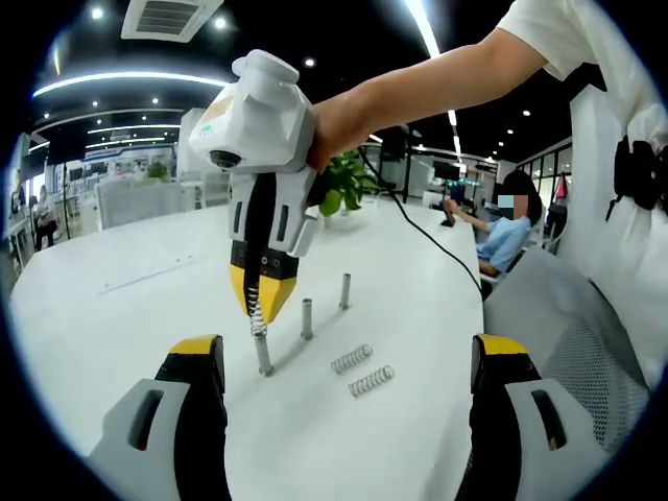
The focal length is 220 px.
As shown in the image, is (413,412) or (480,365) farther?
(413,412)

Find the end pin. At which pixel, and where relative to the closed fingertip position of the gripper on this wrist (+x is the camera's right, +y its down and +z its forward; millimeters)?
(263, 357), offset (-84, 57, 77)

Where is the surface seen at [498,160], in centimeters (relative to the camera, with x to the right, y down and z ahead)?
(460.6, -247.7, 500.6)

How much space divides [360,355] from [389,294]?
0.171 m

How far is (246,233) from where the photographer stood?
0.565ft

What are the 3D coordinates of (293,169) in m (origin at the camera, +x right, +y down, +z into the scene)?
(-0.034, -0.052, 0.145)

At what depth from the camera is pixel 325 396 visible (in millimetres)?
187

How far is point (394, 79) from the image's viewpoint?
0.155 metres

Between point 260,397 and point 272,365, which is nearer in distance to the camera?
point 260,397

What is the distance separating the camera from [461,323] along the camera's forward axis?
31.9 centimetres

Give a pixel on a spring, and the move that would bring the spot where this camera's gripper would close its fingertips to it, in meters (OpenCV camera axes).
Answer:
(255, 311), offset (-0.080, 0.001, 0.061)

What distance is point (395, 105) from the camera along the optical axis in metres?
0.167

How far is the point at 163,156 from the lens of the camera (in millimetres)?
4061

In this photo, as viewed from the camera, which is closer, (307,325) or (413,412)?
(413,412)

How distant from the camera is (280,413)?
158 mm

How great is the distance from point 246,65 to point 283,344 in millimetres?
284

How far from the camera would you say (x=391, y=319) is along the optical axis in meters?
0.327

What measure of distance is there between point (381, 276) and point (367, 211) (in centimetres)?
81.8

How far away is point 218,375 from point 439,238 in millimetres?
909
